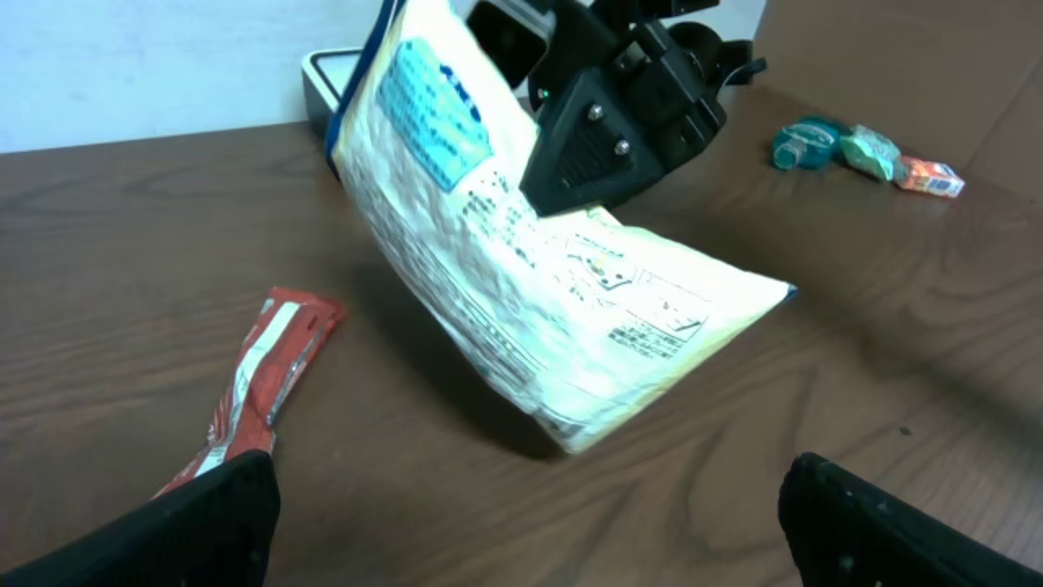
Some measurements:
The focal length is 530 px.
Query: Would someone who claims the red packet at (x=299, y=318) lies right of the image centre be mistaken? Answer in JSON.
Result: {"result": "yes"}
Query: Would shoving the red packet at (x=299, y=318) leftward bring it closer to the middle of the picture? Answer in JSON.
Result: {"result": "no"}
Query: Would a student be correct in claiming the camera is closer to the bottle at (x=805, y=145) than to the red packet at (x=299, y=318)? Answer in JSON.
Result: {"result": "no"}
